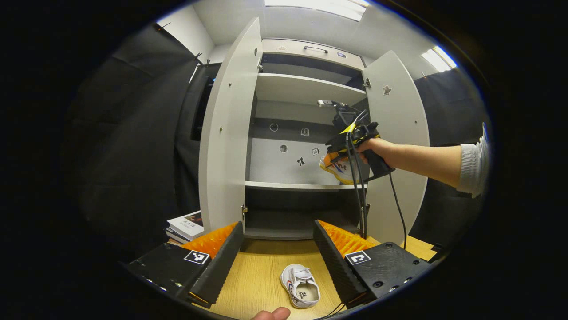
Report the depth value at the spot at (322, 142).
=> around 72.3 centimeters
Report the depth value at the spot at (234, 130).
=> around 29.5 centimeters
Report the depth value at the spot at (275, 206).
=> around 67.0 centimeters
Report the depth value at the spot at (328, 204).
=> around 68.8 centimeters
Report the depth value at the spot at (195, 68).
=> around 73.6 centimeters
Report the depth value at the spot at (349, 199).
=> around 57.7 centimeters
